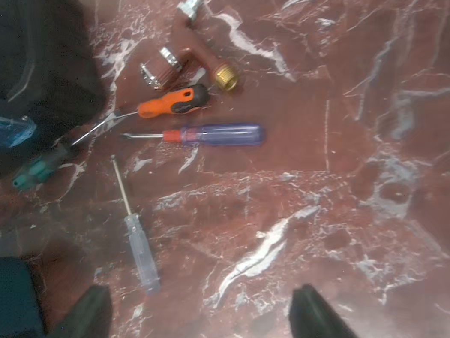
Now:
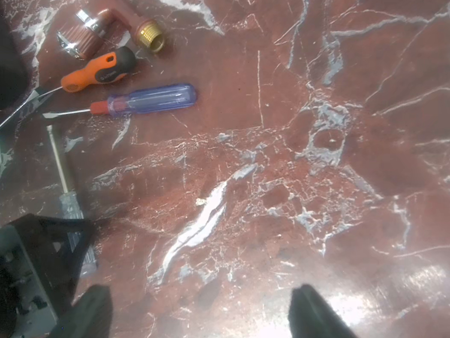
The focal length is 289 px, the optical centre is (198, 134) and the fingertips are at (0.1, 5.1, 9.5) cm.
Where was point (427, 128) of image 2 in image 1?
out of view
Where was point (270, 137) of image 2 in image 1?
[334, 183]
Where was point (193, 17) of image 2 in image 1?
[266, 62]
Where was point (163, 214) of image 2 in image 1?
[223, 241]
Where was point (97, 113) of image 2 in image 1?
[168, 140]
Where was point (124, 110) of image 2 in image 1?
[194, 141]
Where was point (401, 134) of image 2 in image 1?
out of view
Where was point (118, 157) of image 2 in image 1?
[183, 182]
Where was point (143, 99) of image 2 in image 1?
[214, 133]
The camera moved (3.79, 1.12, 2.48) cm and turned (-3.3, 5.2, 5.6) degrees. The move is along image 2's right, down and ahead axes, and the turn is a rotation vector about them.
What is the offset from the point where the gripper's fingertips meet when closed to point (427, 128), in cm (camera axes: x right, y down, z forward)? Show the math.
Match in image 1: out of view, so can't triangulate
Depth ≈ 19.8 cm
Right of the camera = (x - centre x) · depth / focal length = (427 - 198) · 19.8 / 289 = 15.7 cm
Down from the camera = (y - centre y) · depth / focal length = (128 - 134) · 19.8 / 289 = -0.4 cm
Offset = (right, down, depth) - fingertips = (15.7, -0.4, 19.8) - (0.1, 5.1, 9.5) = (15.6, -5.5, 10.3) cm
Between the fingers? no
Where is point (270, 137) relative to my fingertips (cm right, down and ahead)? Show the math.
Match in image 1: (334, 183)
Lens distortion: small
With the camera's turn undone = (334, 183) rotated by (3.3, -5.2, -5.6) degrees = (306, 153)
Shift in x = 306 - 270 = 36 px
Pixels from centre = 306 - 198 = 108 px
Depth = (focal length · move right - pixels from centre · move ahead) / shift = (289 · 3.79 - 108 · 2.48) / 36 = (1095.31 - 267.84) / 36 = 827.47 / 36 = 23.0 cm
Right of the camera = (x - centre x) · depth / focal length = (270 - 198) · 23.0 / 289 = 5.7 cm
Down from the camera = (y - centre y) · depth / focal length = (137 - 134) · 23.0 / 289 = 0.2 cm
Offset = (right, down, depth) - fingertips = (5.7, 0.2, 23.0) - (0.1, 5.1, 9.5) = (5.6, -4.9, 13.5) cm
Between the fingers? no
